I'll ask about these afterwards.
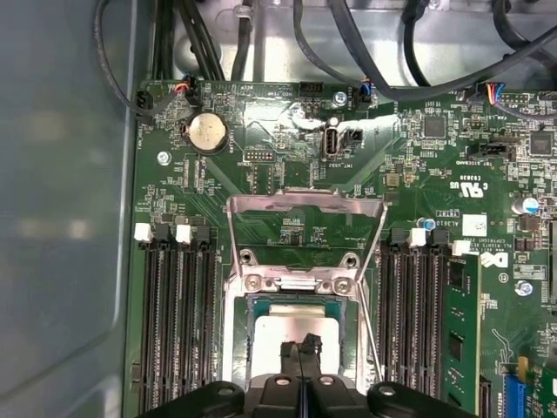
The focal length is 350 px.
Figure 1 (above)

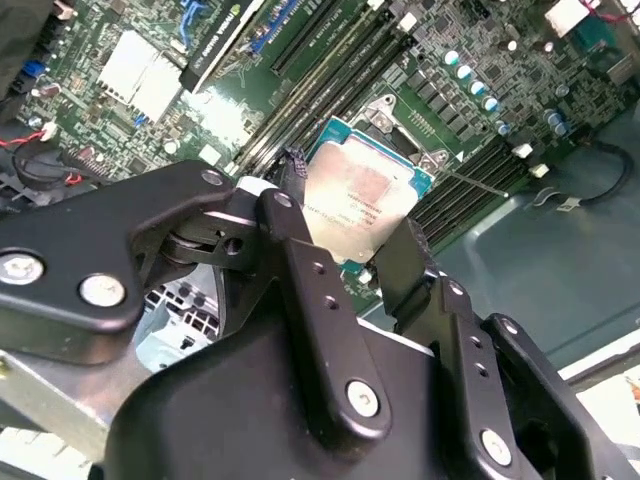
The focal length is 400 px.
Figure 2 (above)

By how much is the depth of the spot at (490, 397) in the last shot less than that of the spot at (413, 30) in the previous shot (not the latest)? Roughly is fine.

12 cm

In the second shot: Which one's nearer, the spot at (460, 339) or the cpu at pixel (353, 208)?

The spot at (460, 339)

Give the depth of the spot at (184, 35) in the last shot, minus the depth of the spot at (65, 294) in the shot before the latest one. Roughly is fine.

11 cm

